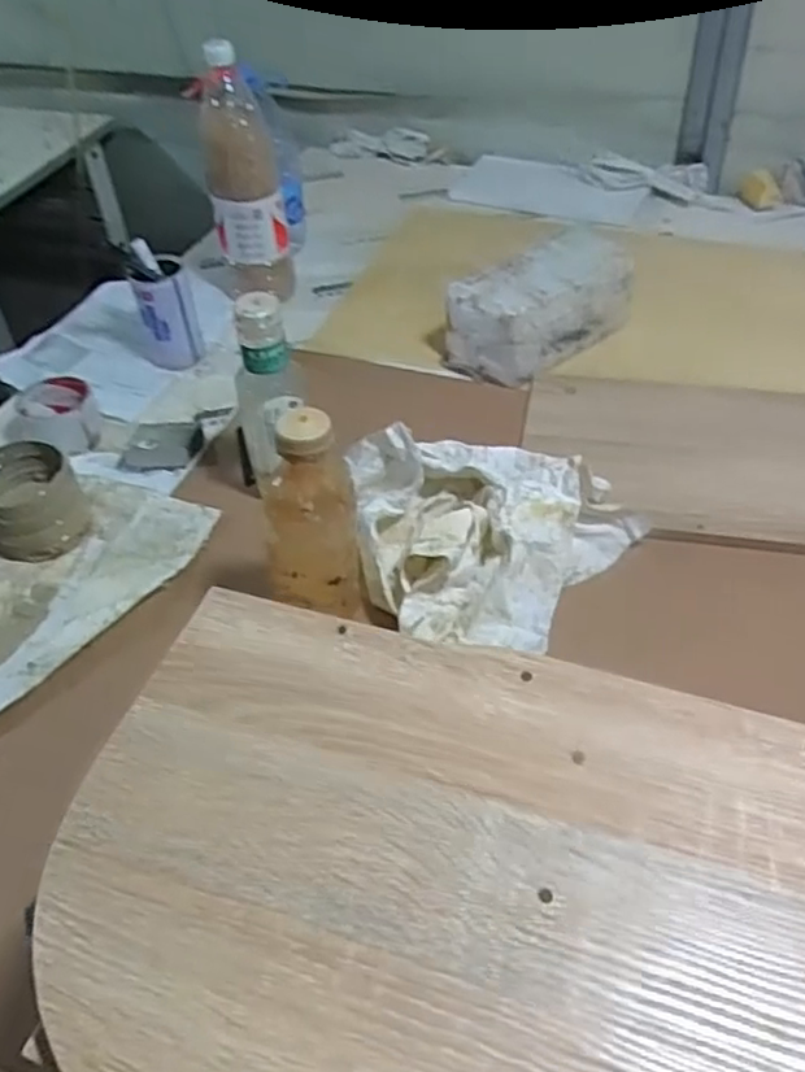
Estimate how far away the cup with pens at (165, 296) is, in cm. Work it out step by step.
Edges: (143, 238), (177, 370)
True size ~ 16.1 cm
Apparent size = sqrt((177 - 143)**2 + (370 - 238)**2) = 136 px
Focal length ~ 850 px
Depth = focal length * true size / apparent size = 850 * 16.1 / 136 = 100.6 cm
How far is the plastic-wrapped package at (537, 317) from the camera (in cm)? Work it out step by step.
Edges: (444, 354), (632, 265)
True size ~ 23.9 cm
Apparent size = sqrt((632 - 444)**2 + (354 - 265)**2) = 208 px
Depth = focal length * true size / apparent size = 850 * 23.9 / 208 = 97.7 cm
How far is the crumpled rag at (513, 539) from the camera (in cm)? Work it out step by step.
Edges: (357, 533), (647, 533)
True size ~ 24.6 cm
Apparent size = 647 - 357 = 290 px
Depth = focal length * true size / apparent size = 850 * 24.6 / 290 = 72.1 cm
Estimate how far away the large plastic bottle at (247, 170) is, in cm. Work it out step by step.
Edges: (219, 39), (262, 292)
True size ~ 31.6 cm
Apparent size = sqrt((262 - 219)**2 + (292 - 39)**2) = 257 px
Depth = focal length * true size / apparent size = 850 * 31.6 / 257 = 104.5 cm
